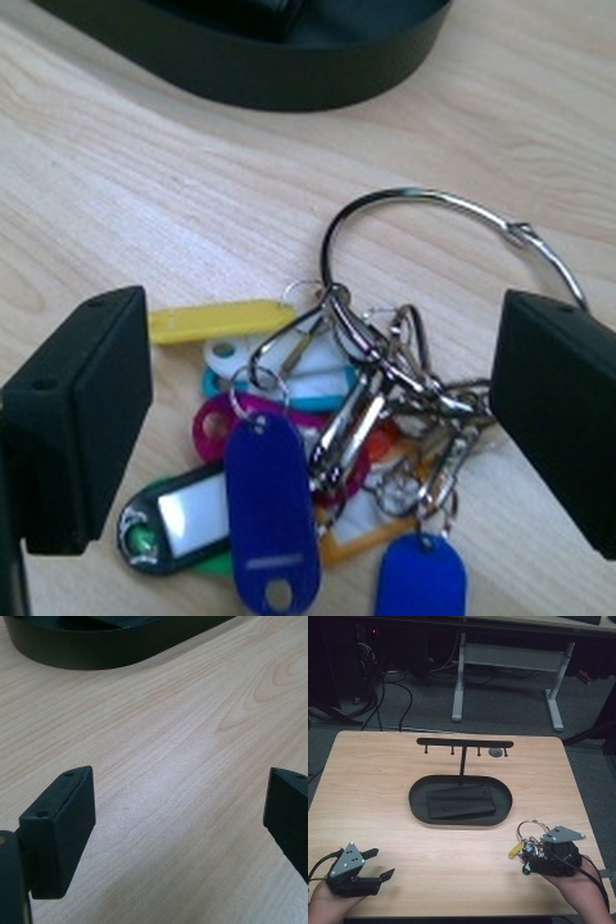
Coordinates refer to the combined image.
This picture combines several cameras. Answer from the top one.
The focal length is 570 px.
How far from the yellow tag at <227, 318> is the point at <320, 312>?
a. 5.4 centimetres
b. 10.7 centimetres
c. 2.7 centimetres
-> c. 2.7 centimetres
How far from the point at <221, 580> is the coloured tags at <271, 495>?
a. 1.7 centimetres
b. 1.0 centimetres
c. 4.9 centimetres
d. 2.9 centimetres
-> d. 2.9 centimetres
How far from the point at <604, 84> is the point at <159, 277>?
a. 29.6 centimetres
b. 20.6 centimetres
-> b. 20.6 centimetres
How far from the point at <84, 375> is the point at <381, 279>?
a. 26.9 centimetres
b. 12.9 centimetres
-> b. 12.9 centimetres
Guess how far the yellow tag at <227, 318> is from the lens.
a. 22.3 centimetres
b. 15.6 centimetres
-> b. 15.6 centimetres
